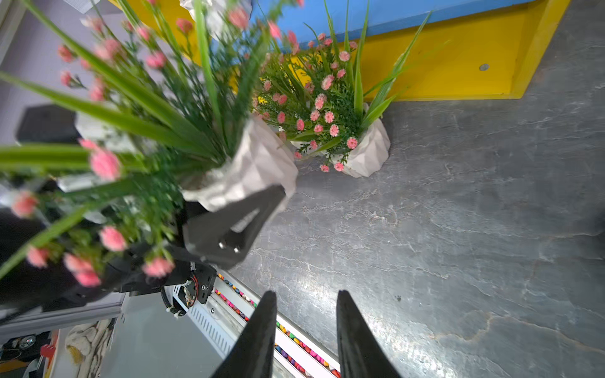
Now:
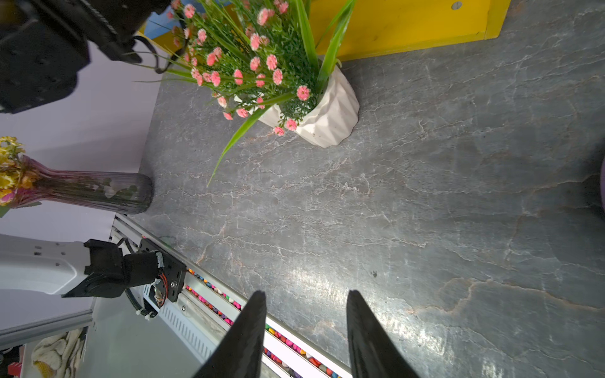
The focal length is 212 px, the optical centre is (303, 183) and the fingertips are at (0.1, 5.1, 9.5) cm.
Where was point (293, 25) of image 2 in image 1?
[347, 87]
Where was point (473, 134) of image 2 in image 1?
[495, 182]
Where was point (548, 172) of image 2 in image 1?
[564, 224]
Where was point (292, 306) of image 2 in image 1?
[318, 320]
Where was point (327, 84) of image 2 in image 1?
[367, 130]
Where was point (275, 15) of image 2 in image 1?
[334, 80]
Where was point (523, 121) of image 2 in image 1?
[542, 176]
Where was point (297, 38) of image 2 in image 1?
[348, 95]
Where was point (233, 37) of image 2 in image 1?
[292, 87]
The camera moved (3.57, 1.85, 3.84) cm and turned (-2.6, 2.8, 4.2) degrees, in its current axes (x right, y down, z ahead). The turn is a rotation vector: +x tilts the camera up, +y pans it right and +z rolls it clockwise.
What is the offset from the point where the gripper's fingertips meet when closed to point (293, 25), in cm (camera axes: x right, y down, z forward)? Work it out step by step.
In image 1: (347, 87)
Lens distortion: small
With the camera's turn undone = (347, 87) rotated by (2.6, -2.8, -4.2) degrees = (330, 73)
Shift in y = 73 - 25 = 48 px
Pixels from centre = 73 - 183 = -110 px
Depth = (focal length · move down - pixels from centre · move ahead) / shift = (212 · 1.85 - (-110) · 3.84) / 48 = (392.2 - (-422.4)) / 48 = 814.6 / 48 = 17.0 cm
Right of the camera ≈ -0.9 cm
Down from the camera ≈ -11.9 cm
Offset = (right, down, depth) - fingertips = (-0.9, -11.9, 17.0) - (0.1, 5.1, 9.5) = (-1.0, -17.0, 7.5) cm
Between the fingers? no
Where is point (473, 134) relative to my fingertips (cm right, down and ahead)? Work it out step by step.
In image 1: (495, 182)
Lens distortion: small, but non-square pixels can throw off triangulation
Depth by eye ≈ 22.1 cm
Right of the camera ≈ 17.7 cm
Down from the camera ≈ -4.7 cm
Offset = (right, down, depth) - fingertips = (17.7, -4.7, 22.1) - (0.1, 5.1, 9.5) = (17.6, -9.8, 12.6) cm
Between the fingers? no
